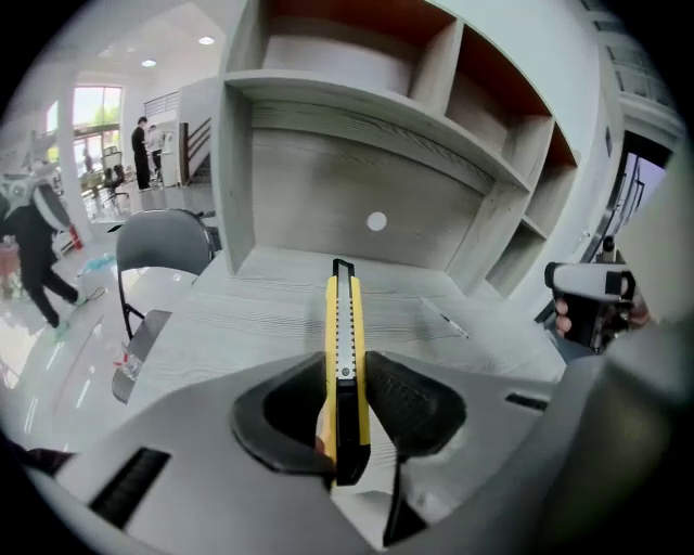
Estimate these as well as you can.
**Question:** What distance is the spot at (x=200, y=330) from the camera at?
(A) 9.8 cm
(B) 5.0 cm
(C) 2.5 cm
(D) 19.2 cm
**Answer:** (D)

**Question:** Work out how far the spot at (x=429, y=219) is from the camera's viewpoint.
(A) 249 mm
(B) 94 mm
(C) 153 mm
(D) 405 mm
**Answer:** (D)

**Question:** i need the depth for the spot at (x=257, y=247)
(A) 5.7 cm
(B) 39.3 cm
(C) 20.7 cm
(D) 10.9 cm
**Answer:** (B)

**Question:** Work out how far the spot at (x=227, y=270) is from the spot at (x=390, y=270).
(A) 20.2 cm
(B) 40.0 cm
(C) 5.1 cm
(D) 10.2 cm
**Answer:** (B)

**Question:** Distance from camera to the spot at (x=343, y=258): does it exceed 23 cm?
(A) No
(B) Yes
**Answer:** (B)

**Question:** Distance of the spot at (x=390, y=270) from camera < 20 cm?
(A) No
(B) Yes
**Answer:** (A)

